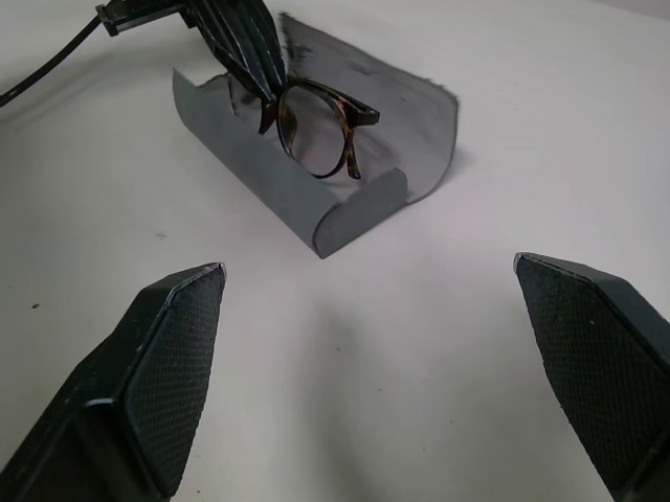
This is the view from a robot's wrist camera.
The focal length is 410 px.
Could you tell me how far apart the spot at pixel x=258, y=465 and the spot at pixel x=379, y=273 really are?
[a] 4.6 centimetres
[b] 9.2 centimetres
[c] 36.0 centimetres
[d] 18.2 centimetres
b
Can you tell how far the spot at pixel x=233, y=58 is from the camera?
[a] 20.7 centimetres
[b] 9.7 centimetres
[c] 14.2 centimetres
[d] 6.7 centimetres
a
What's the 3D distance the spot at pixel x=382, y=249 to the spot at pixel x=602, y=370?
[a] 1.3 centimetres
[b] 6.0 centimetres
[c] 13.0 centimetres
[d] 2.8 centimetres
c
What depth does the camera see the spot at pixel x=602, y=370 at?
[a] 12.0 centimetres
[b] 6.9 centimetres
b
For this image, is the camera closer to the spot at pixel x=379, y=273 or not, when compared with the spot at pixel x=356, y=366?
[a] Yes
[b] No
b
How far apart, point to point, are the spot at pixel x=233, y=58 and the spot at pixel x=407, y=291?
[a] 30.8 centimetres
[b] 6.7 centimetres
[c] 3.1 centimetres
[d] 14.4 centimetres
d
For my depth test, please say which of the spot at pixel x=258, y=465 and the spot at pixel x=407, y=291 is the farther object.
[a] the spot at pixel x=407, y=291
[b] the spot at pixel x=258, y=465
a
